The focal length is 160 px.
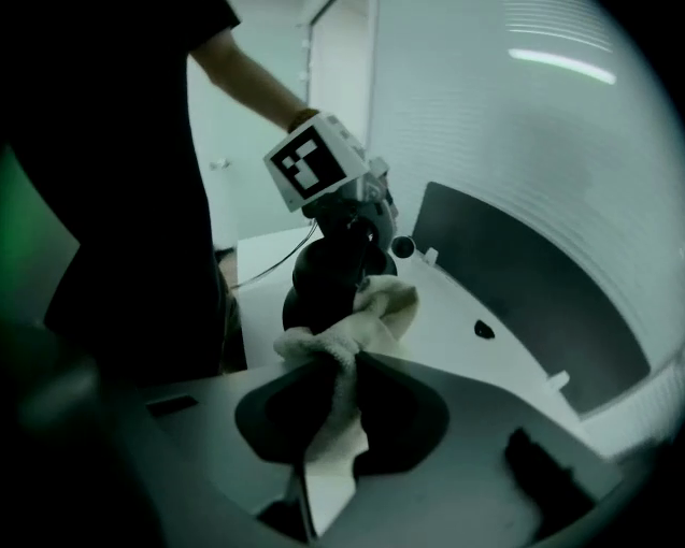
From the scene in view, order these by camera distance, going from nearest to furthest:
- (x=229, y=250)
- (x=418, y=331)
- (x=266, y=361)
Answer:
1. (x=266, y=361)
2. (x=418, y=331)
3. (x=229, y=250)

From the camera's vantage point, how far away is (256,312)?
0.331 m

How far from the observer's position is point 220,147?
1.011 meters

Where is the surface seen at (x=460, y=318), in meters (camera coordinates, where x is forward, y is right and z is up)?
(0.354, 0.303, -0.115)

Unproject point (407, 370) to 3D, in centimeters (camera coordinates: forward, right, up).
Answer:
(7.3, 3.3, -4.9)

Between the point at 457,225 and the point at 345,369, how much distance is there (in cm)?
48.7

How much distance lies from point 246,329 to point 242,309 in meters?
0.056

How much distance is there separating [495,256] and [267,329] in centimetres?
56.9

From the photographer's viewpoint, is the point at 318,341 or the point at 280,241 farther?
the point at 280,241

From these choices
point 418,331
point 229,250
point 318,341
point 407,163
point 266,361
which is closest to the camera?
point 318,341

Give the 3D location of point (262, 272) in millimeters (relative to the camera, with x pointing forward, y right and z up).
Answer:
(432, -225, 4)

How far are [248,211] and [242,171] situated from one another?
398 mm

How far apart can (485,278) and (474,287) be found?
44 mm

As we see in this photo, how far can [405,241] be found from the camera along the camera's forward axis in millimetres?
417

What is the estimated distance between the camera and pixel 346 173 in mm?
131

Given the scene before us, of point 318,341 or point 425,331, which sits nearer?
point 318,341

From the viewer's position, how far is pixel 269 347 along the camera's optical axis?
27.4 centimetres

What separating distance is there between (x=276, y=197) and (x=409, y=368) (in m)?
1.775

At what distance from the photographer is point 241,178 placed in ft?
4.101

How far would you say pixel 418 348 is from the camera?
29.6 centimetres

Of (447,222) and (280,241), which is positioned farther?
(280,241)

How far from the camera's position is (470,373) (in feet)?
0.820

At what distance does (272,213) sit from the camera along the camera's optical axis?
157.0 centimetres
